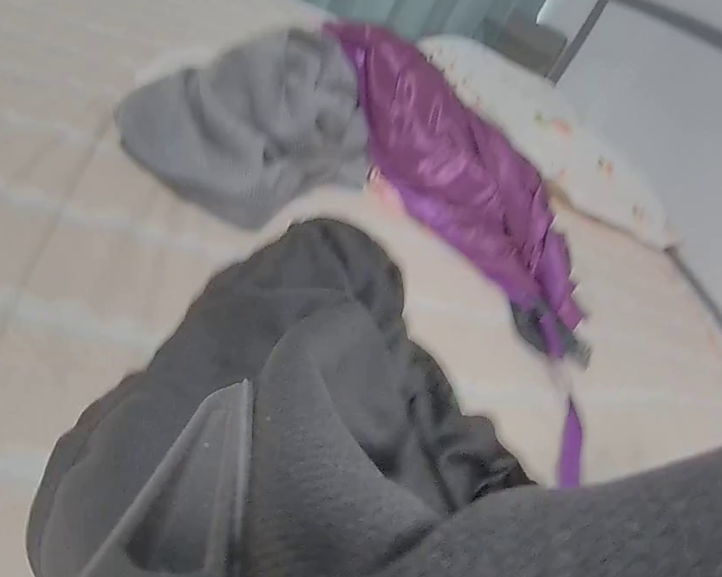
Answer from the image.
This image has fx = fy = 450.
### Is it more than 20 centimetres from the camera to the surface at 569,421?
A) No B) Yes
B) Yes

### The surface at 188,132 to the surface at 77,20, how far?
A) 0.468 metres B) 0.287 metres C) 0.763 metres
B) 0.287 metres

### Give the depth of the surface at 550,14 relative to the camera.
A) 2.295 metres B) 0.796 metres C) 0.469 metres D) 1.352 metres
D) 1.352 metres

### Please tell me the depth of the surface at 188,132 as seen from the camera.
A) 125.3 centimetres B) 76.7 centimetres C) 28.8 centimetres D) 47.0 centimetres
C) 28.8 centimetres

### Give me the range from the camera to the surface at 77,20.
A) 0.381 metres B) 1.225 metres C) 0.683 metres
A) 0.381 metres

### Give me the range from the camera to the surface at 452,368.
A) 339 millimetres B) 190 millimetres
A) 339 millimetres

